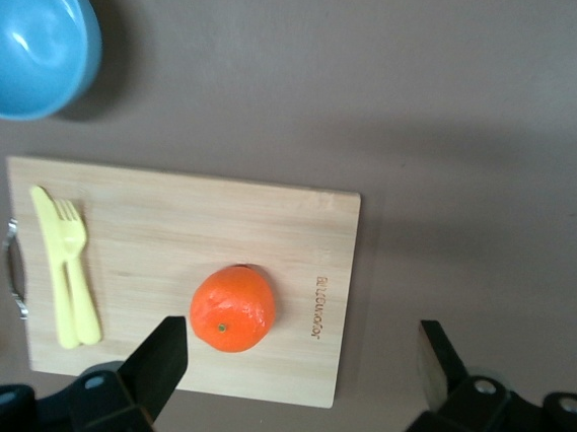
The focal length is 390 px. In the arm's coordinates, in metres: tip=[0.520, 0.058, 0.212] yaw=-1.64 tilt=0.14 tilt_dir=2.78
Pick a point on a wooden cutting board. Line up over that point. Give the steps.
Wooden cutting board: pixel (163, 229)
Where the gripper would land: (325, 210)
Offset right in the picture ≈ -0.156 m
Offset up in the picture ≈ -0.017 m
Picture right, in the arm's axes = (cos(yaw), sin(yaw)) = (cos(-1.64), sin(-1.64)) = (-0.069, -0.998)
Picture up, in the arm's axes = (-sin(yaw), cos(yaw)) = (0.998, -0.069)
Move = offset right × picture right + offset up × picture up = -0.156 × (-0.069, -0.998) + (-0.017) × (0.998, -0.069) = (-0.006, 0.157) m
Goal = tip + move = (0.520, 0.058) + (-0.006, 0.157) = (0.514, 0.215) m
Length of the move = √((-0.006)² + 0.157²) = 0.157 m
Lined up already (within 0.02 m)? 0.157 ≥ 0.02, so no
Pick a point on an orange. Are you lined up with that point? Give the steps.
Orange: pixel (233, 304)
Where the gripper would land: (325, 210)
Offset right in the picture ≈ -0.078 m
Offset up in the picture ≈ -0.070 m
Picture right, in the arm's axes = (cos(yaw), sin(yaw)) = (cos(-1.64), sin(-1.64)) = (-0.069, -0.998)
Picture up, in the arm's axes = (-sin(yaw), cos(yaw)) = (0.998, -0.069)
Move = offset right × picture right + offset up × picture up = -0.078 × (-0.069, -0.998) + (-0.070) × (0.998, -0.069) = (-0.064, 0.083) m
Goal = tip + move = (0.520, 0.058) + (-0.064, 0.083) = (0.456, 0.141) m
Length of the move = √((-0.064)² + 0.083²) = 0.105 m
Lined up (within 0.02 m)? 0.105 ≥ 0.02, so no
